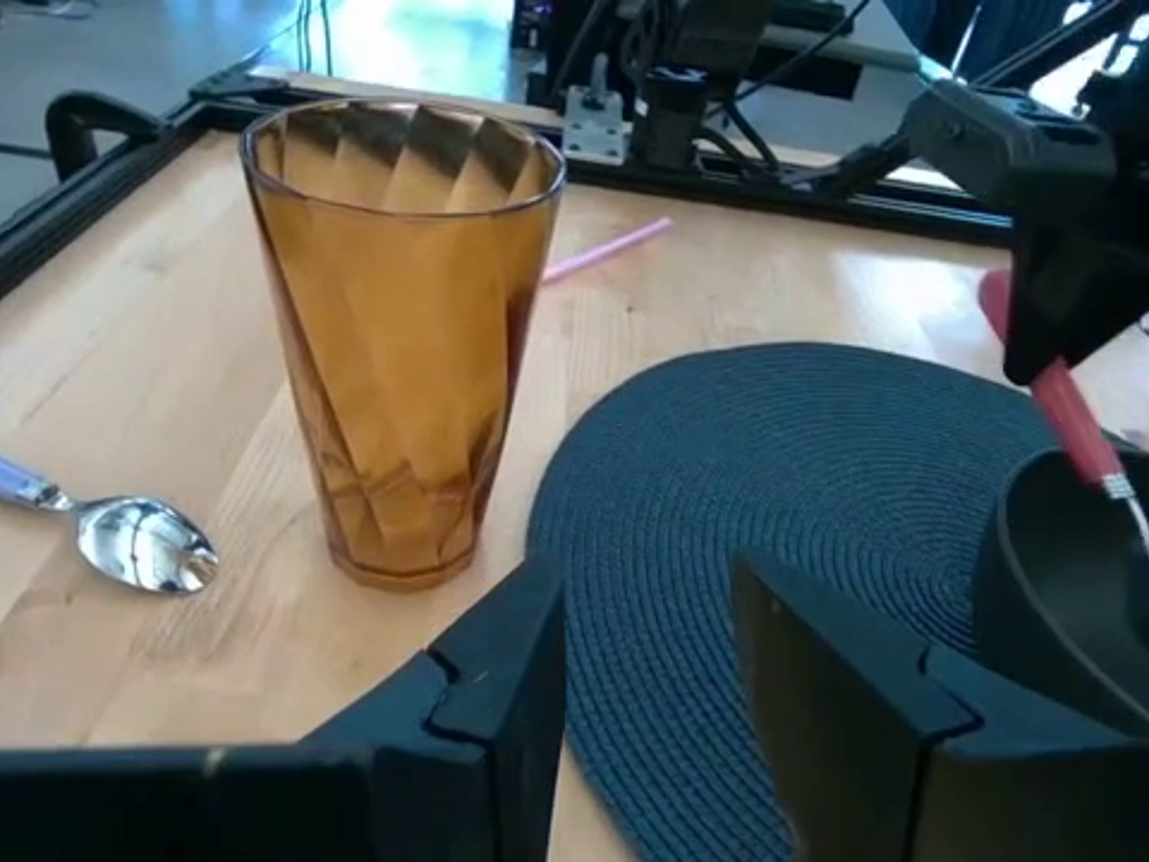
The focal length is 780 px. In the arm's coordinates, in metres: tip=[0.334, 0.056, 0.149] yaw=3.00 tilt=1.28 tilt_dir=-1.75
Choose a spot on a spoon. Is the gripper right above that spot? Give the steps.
Spoon: at (51, 501)
Where the gripper would land: below the picture
Error right in the picture ≈ -0.197 m
Error up in the picture ≈ 0.150 m
Picture right, in the arm's axes = (cos(yaw), sin(yaw)) = (cos(3.00), sin(3.00)) = (-0.990, 0.141)
Picture up, in the arm's axes = (-sin(yaw), cos(yaw)) = (-0.141, -0.990)
Move = error right × picture right + error up × picture up = -0.197 × (-0.990, 0.141) + 0.150 × (-0.141, -0.990) = (0.174, -0.176) m
New position = tip + move = (0.334, 0.056) + (0.174, -0.176) = (0.508, -0.120) m
Length of the move = √(0.174² + (-0.176)²) = 0.247 m
Lined up (within 0.02 m)? 0.247 ≥ 0.02, so no
